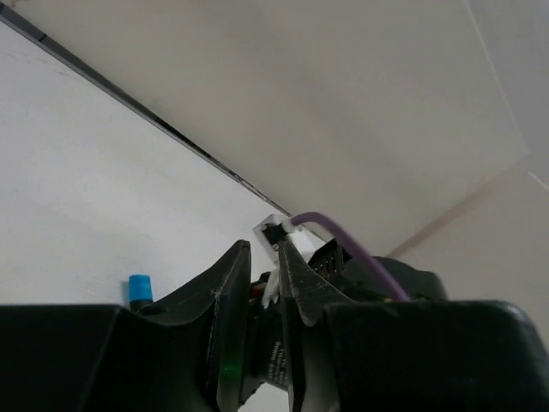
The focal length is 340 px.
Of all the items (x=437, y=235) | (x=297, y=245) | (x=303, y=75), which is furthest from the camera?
(x=437, y=235)

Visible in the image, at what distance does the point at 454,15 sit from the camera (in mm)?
623

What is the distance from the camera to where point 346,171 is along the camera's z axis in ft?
2.73

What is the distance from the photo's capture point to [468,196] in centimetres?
95.3

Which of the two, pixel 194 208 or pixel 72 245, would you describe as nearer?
pixel 72 245

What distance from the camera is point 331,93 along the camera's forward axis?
690mm

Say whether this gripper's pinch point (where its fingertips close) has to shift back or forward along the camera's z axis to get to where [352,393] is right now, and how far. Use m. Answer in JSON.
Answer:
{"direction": "back", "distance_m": 0.117}

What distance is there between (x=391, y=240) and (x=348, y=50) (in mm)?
600

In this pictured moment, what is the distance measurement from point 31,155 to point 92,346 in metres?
0.46

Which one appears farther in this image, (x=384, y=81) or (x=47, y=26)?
(x=384, y=81)

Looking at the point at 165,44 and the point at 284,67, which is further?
the point at 284,67

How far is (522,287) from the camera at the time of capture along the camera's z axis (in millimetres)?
775

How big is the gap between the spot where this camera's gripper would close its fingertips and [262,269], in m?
0.48

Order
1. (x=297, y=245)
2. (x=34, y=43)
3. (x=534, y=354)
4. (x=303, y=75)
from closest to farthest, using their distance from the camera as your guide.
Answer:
(x=534, y=354), (x=297, y=245), (x=34, y=43), (x=303, y=75)

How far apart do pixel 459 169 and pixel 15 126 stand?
0.93 m

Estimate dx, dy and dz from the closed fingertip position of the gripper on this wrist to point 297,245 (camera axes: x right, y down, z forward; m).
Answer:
(0.022, 0.011, 0.119)

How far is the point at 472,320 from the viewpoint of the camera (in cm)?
3.2

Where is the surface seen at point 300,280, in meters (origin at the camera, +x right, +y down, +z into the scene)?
(0.007, 0.020, 0.095)

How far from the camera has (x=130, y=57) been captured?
0.59 m

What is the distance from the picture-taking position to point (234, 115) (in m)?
0.69

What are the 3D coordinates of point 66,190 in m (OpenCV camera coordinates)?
(-0.255, -0.025, 0.402)

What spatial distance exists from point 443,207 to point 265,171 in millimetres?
546

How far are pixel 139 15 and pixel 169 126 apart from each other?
0.668 ft

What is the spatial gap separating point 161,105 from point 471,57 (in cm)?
63.6

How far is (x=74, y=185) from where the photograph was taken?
1.363 ft

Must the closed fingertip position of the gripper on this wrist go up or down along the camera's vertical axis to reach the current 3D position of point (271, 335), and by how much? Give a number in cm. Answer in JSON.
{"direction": "down", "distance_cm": 7.6}

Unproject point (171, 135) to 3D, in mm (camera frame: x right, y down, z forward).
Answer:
(-208, -149, 660)
